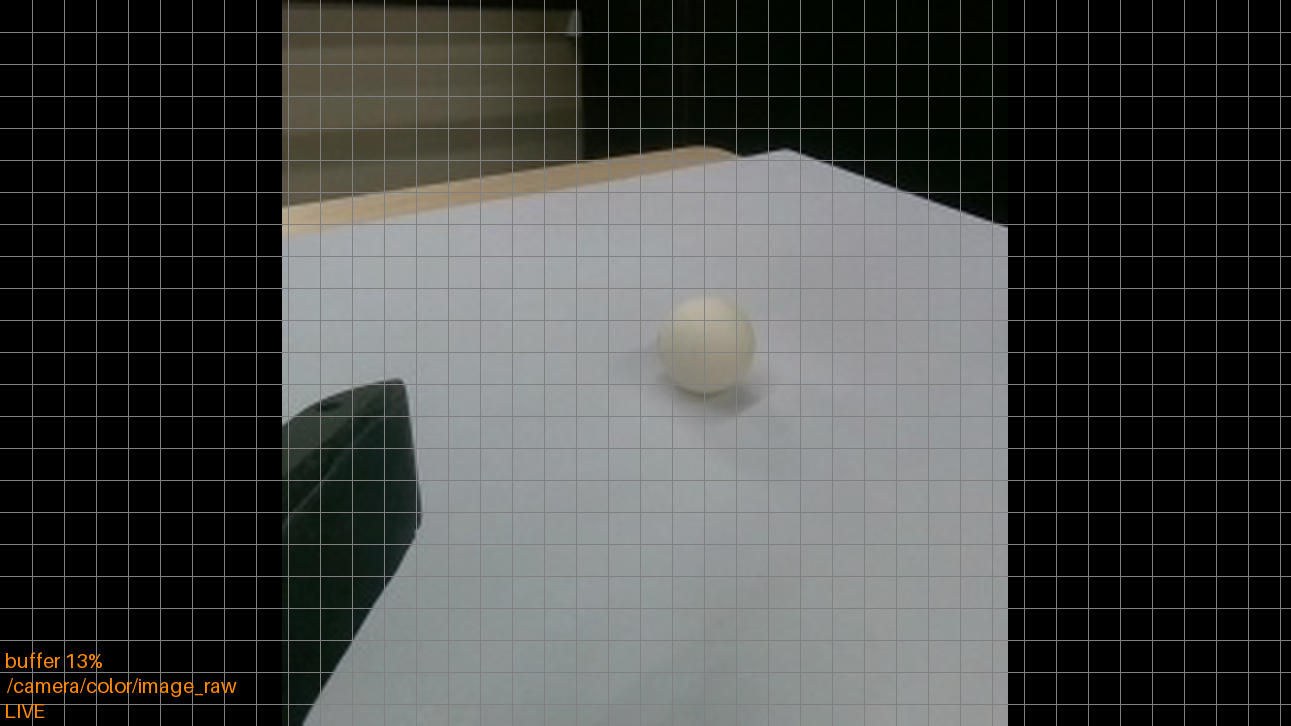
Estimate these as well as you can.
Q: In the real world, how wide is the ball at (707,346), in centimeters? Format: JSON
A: {"result_cm": 3.9}
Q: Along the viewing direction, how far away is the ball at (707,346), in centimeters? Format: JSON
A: {"result_cm": 25.6}
